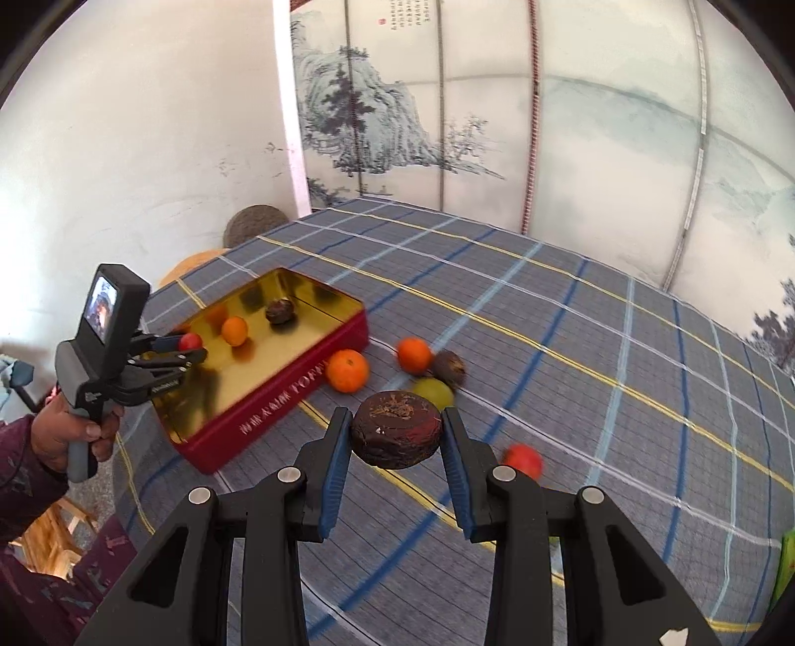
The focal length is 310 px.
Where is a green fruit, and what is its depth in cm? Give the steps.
Location: (442, 391)
Edges: (418, 380), (453, 405)
Span in the image = sqrt((453 - 418)^2 + (405 - 380)^2) = 43 px
Actual span: about 3.7 cm
Depth = focal length * actual span / span in the image = 310 * 3.7 / 43 = 26.7 cm
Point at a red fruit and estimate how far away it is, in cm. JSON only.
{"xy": [520, 456], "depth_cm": 20.1}
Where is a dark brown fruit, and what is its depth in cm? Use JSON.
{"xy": [396, 429], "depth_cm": 9.8}
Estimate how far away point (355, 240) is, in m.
0.57
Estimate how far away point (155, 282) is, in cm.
132.5
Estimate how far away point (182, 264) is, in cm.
97.5
